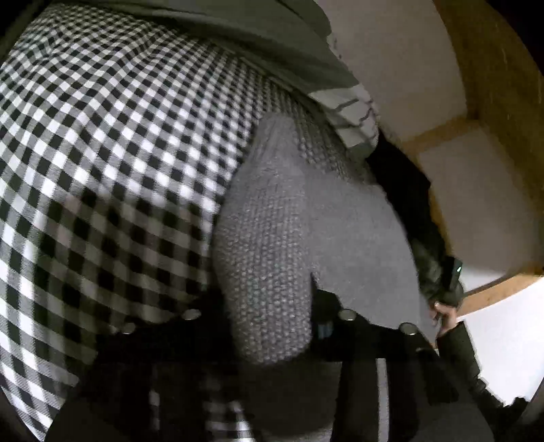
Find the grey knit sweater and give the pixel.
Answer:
(306, 217)

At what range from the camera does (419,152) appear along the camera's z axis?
1179 mm

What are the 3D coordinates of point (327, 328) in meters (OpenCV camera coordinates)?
(0.023, 0.043, 0.077)

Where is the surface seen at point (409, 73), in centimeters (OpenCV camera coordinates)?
(78.7, -86.5, 74.8)

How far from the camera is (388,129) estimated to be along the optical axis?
117.6cm

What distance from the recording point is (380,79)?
0.849 meters

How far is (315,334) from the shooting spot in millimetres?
78

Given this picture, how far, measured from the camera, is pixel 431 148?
111.8 cm

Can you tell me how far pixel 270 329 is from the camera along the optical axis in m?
0.074

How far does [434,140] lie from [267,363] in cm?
170.5

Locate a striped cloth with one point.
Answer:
(353, 115)

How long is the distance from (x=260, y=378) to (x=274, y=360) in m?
0.012

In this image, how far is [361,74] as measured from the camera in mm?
852

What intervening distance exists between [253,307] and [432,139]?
1.698 meters

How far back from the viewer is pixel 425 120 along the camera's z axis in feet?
3.327

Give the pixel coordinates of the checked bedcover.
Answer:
(101,153)
